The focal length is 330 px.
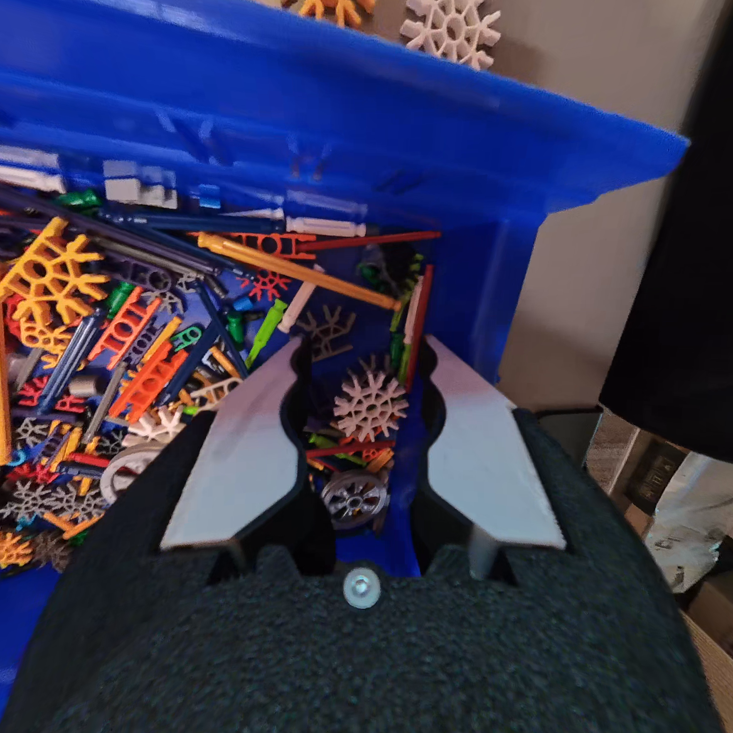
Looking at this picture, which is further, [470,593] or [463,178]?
[463,178]

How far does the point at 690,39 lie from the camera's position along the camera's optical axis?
152mm

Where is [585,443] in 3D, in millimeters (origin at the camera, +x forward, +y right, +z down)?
(223, 147, 52)

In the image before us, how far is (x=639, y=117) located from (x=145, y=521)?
0.245 meters

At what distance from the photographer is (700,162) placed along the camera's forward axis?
0.535 feet

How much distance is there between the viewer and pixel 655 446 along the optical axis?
1674mm

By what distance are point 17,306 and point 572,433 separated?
29.0 cm

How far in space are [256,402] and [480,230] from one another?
97 mm

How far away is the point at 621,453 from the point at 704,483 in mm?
383

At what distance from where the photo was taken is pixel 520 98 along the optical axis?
52 mm

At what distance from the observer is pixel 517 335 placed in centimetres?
18.8

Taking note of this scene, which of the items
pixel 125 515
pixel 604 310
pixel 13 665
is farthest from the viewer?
pixel 604 310

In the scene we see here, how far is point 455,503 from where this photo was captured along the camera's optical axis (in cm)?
6.7

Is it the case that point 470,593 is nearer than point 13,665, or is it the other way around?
point 470,593

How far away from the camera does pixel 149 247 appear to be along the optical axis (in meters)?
0.124

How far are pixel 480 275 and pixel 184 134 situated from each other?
95mm

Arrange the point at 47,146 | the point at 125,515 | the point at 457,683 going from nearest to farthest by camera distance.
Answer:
the point at 457,683
the point at 125,515
the point at 47,146

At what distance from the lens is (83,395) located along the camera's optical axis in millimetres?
140

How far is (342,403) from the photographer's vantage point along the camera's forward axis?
161 millimetres

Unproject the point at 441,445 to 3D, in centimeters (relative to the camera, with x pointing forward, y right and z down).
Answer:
(8.1, 1.8, 1.9)

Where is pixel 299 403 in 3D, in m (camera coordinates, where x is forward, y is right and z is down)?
(0.101, -0.020, 0.012)

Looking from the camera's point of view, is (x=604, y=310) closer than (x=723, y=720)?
Yes

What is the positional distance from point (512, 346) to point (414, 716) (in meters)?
0.178
